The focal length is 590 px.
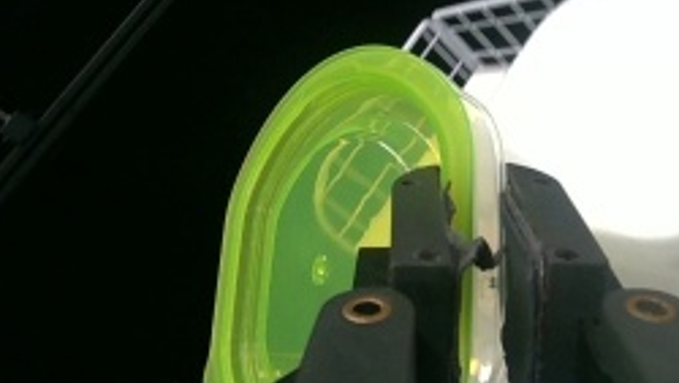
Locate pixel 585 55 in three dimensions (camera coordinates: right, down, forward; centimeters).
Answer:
(9.1, -5.0, 20.7)

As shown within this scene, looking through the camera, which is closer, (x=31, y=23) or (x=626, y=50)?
(x=626, y=50)

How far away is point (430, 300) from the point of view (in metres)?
0.082

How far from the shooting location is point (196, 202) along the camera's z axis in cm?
114.0

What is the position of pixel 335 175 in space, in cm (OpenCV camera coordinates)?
(0.0, -0.5, 19.4)

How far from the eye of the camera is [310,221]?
20.1 cm

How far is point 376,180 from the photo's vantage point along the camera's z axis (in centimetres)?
18.3

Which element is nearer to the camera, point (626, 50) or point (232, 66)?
point (626, 50)

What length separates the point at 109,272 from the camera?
109.5cm

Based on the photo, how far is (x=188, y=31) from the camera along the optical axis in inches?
42.87

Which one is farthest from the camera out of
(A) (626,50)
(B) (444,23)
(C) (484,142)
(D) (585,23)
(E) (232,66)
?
(E) (232,66)

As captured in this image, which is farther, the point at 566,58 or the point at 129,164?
the point at 129,164

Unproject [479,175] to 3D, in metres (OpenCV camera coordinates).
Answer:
(0.029, -0.003, 0.117)

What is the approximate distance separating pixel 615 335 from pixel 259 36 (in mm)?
1134

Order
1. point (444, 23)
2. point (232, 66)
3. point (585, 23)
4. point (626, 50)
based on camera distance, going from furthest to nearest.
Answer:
1. point (232, 66)
2. point (444, 23)
3. point (585, 23)
4. point (626, 50)

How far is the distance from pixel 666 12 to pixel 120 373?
1.134 m

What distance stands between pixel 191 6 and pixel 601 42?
988 millimetres

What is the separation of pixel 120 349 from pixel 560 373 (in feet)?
3.778

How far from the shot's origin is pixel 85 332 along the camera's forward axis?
1.093 meters

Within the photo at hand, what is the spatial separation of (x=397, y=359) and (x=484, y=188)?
5.8cm

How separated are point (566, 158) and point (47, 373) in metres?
1.104

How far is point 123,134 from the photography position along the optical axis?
1.073 metres

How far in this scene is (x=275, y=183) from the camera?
20.8cm
